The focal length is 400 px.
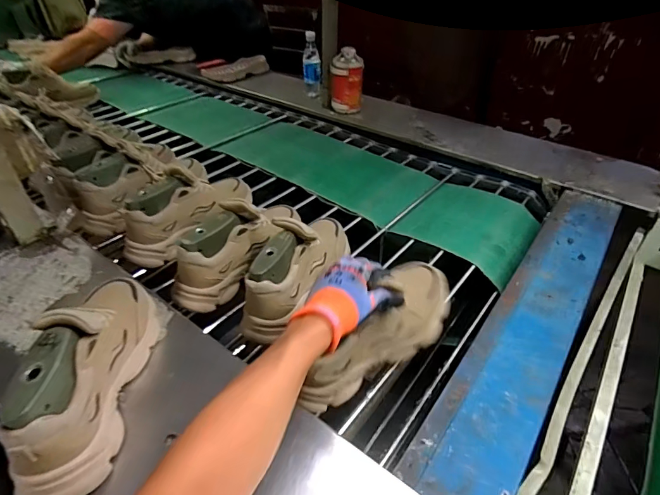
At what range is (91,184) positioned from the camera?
811 mm

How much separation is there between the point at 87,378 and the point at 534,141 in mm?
1285

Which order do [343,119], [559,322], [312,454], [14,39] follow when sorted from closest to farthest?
1. [312,454]
2. [559,322]
3. [343,119]
4. [14,39]

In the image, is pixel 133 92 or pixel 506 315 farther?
pixel 133 92

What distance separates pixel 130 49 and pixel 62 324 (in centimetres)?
172.5

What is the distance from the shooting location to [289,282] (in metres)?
0.639

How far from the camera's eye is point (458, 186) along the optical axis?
104.0cm

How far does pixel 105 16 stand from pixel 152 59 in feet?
0.951

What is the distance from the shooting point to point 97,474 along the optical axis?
459 mm

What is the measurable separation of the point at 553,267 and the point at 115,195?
893 millimetres

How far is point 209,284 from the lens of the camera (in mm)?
681

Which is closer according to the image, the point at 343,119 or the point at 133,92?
the point at 343,119

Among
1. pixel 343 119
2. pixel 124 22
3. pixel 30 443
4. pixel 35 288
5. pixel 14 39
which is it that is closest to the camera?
pixel 30 443

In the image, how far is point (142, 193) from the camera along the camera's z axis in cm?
74.4

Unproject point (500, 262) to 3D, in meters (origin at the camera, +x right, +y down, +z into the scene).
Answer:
(0.364, 0.031, 0.838)

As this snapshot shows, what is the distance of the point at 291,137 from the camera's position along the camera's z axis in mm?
1264

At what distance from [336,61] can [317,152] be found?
1.013 ft

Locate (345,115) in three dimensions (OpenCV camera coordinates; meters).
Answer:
(0.052, -0.443, 1.334)

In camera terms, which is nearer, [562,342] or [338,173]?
[562,342]

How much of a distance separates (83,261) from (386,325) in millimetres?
580

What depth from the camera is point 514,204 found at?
3.168ft

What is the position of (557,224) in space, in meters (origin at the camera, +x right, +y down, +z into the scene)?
(0.503, -0.052, 0.861)

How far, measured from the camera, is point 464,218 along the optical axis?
92.2cm
